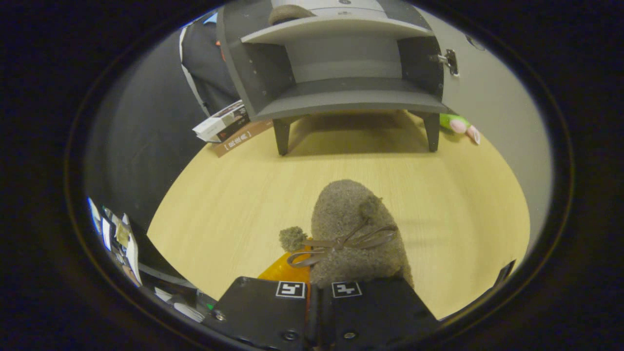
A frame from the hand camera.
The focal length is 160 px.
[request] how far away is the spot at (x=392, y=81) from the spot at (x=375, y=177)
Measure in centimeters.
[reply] 32.5
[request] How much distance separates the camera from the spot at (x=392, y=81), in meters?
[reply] 0.313
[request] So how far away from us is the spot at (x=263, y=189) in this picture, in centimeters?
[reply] 29.1
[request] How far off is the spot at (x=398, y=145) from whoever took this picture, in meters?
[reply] 0.315
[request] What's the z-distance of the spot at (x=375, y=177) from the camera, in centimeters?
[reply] 26.3
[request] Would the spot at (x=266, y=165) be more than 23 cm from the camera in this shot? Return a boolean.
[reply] true
